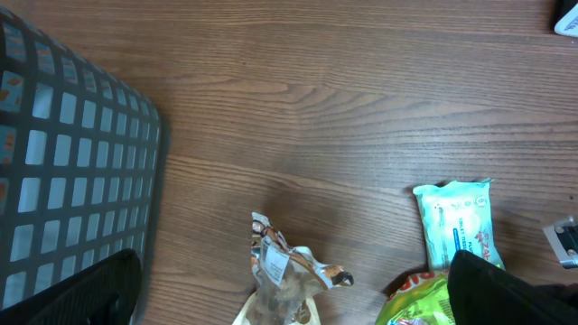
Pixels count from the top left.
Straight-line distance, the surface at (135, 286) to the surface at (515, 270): forty-one centimetres.
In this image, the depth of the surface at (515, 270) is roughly thirty-four centimetres.
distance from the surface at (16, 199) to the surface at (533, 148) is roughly fifty-one centimetres
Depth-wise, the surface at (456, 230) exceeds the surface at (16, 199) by twelve centimetres.
